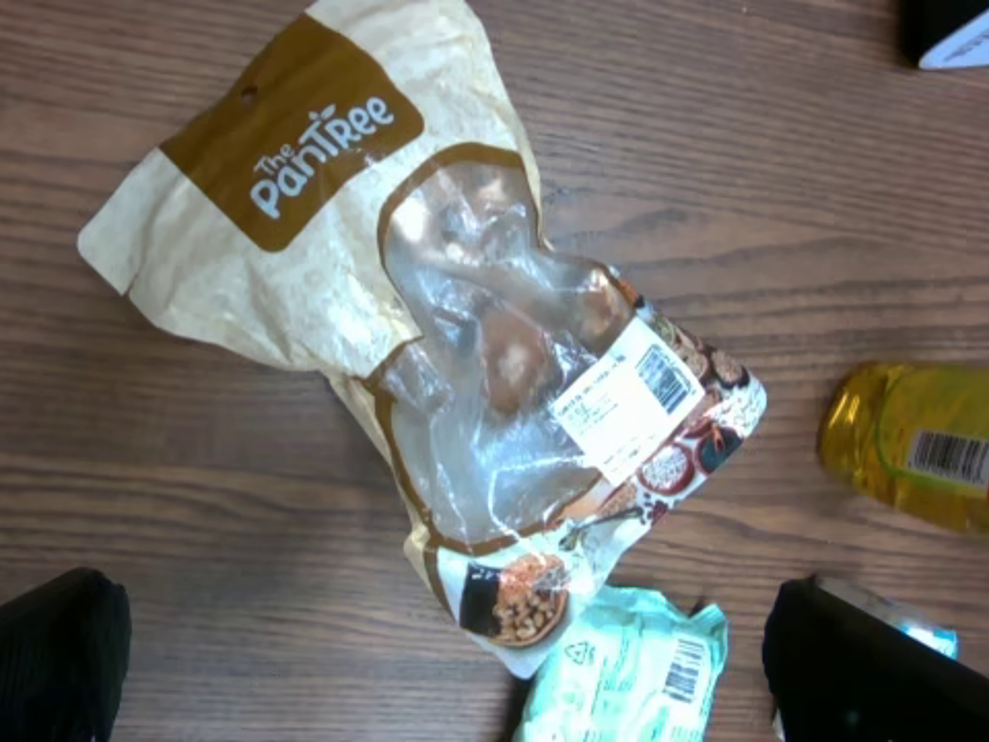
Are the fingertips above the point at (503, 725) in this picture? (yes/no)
Yes.
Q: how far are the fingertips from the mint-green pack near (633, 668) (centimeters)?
19.8 cm.
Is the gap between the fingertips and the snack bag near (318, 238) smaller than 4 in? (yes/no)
No.
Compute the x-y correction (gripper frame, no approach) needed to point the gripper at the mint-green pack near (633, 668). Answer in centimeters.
7.5 cm to the right, 14.6 cm down.
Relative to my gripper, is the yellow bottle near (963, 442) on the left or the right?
Right.
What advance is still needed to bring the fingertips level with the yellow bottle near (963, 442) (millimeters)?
124 mm.
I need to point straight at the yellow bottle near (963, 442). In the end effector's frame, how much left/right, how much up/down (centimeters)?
18.1 cm to the right, 5.0 cm down.
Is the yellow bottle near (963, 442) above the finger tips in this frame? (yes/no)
Yes.
